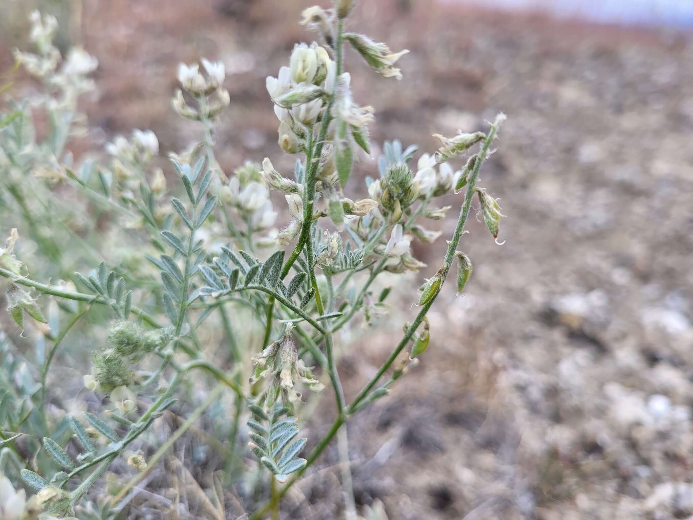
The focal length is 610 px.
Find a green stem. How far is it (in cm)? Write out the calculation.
Location: (445, 269)
Endpoints: (349, 412), (497, 123)
Span in pixels = √((497 − 349)² + (412 − 123)²) = 325 px
True span ≈ 6.4 cm
Depth = focal length × true span ÷ span in pixels = 610 × 6.4 ÷ 325 = 12.0 cm
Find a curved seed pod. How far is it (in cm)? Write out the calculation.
Location: (489, 211)
Endpoints: (479, 188), (497, 236)
Span in pixels = √((497 − 479)² + (236 − 188)²) = 51 px
True span ≈ 1.0 cm
Depth = focal length × true span ÷ span in pixels = 610 × 1.0 ÷ 51 = 12.0 cm
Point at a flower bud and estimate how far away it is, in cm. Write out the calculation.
Location: (376, 55)
Endpoints: (345, 33), (401, 73)
Span in pixels = √((401 − 345)² + (73 − 33)²) = 69 px
True span ≈ 1.2 cm
Depth = focal length × true span ÷ span in pixels = 610 × 1.2 ÷ 69 = 10.6 cm
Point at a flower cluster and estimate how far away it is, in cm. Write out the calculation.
Location: (283, 370)
Endpoints: (276, 341), (292, 404)
Span in pixels = √((292 − 276)² + (404 − 341)²) = 65 px
True span ≈ 1.3 cm
Depth = focal length × true span ÷ span in pixels = 610 × 1.3 ÷ 65 = 12.2 cm
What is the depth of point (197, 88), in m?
0.16
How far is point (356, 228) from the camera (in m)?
0.14
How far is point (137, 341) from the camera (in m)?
0.12
